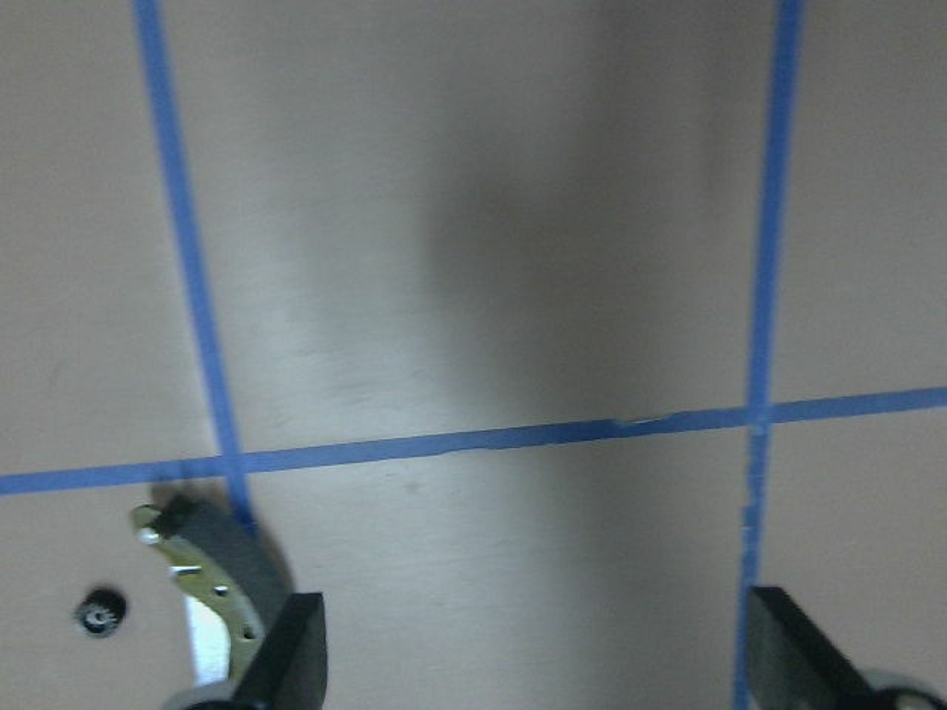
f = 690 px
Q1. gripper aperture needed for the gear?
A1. About 2.0 centimeters across.

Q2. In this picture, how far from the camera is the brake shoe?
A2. 29.1 centimeters from the camera.

